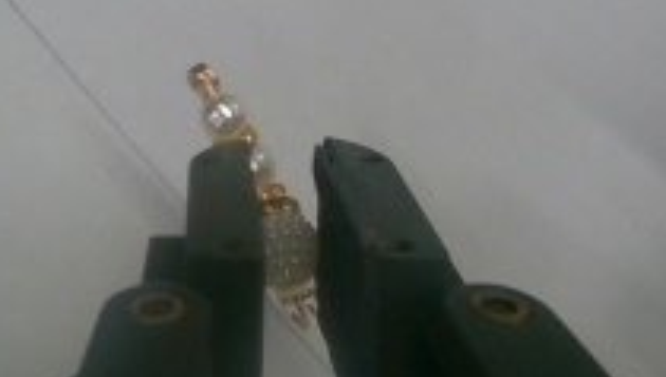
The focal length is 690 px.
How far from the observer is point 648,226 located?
0.541 feet

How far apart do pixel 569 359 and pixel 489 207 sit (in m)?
0.10

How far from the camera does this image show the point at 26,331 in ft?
0.48

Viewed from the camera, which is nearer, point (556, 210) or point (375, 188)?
point (375, 188)

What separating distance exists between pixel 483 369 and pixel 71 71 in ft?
0.45

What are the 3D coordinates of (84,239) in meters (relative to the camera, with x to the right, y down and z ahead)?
(-0.058, 0.012, 0.153)

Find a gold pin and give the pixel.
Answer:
[274,210]

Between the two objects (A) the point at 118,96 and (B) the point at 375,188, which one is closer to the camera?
(B) the point at 375,188

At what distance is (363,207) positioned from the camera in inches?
3.31

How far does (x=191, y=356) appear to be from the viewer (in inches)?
2.45

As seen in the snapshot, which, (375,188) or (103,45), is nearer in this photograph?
(375,188)

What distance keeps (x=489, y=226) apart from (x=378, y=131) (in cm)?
3.3

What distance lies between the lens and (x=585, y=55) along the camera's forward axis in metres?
0.18

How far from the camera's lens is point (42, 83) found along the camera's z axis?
16.5cm

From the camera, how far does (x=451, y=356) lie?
7.0 cm

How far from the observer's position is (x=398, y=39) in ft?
0.58

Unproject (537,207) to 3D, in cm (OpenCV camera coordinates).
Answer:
(4.5, 0.4, 16.4)

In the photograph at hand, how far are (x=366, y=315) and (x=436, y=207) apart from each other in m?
0.09
